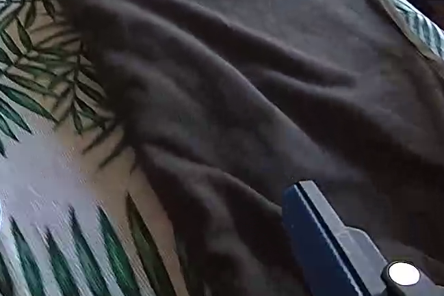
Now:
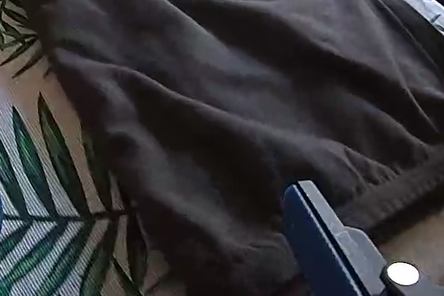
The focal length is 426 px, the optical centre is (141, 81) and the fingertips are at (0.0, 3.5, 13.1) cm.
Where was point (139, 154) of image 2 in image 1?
[240, 272]
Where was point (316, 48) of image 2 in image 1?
[398, 146]
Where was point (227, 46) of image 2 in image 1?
[317, 145]
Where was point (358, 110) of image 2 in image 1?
[433, 213]
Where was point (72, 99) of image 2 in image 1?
[163, 203]
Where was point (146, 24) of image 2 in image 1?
[237, 119]
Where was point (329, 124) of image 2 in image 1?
[408, 232]
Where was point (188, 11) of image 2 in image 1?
[276, 101]
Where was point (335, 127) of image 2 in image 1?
[414, 235]
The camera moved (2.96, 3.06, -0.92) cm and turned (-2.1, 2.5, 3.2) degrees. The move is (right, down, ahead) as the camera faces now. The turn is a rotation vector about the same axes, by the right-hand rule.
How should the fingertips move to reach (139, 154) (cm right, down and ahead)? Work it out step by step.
Same point in image 1: (240, 272)
Lens distortion: too large to triangulate
Depth ≈ 13.6 cm
Right of the camera = (x − centre x) × depth / focal length = (139 − 141) × 13.6 / 426 = -0.1 cm
Down from the camera = (y − centre y) × depth / focal length = (154 − 81) × 13.6 / 426 = 2.3 cm
From the fingertips = (right, down, depth) − fingertips = (-0.1, 2.3, 13.6) − (0.0, 3.5, 13.1) = (-0.1, -1.2, 0.5) cm
Would the fingertips close on that exact spot? maybe
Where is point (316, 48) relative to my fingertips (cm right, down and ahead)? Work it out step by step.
Same point in image 1: (398, 146)
Lens distortion: too large to triangulate
Depth ≈ 17.7 cm
Right of the camera ≈ 7.8 cm
Down from the camera ≈ -1.5 cm
From the fingertips = (right, down, depth) − fingertips = (7.8, -1.5, 17.7) − (0.0, 3.5, 13.1) = (7.8, -5.0, 4.6) cm
Would the fingertips close on that exact spot? no
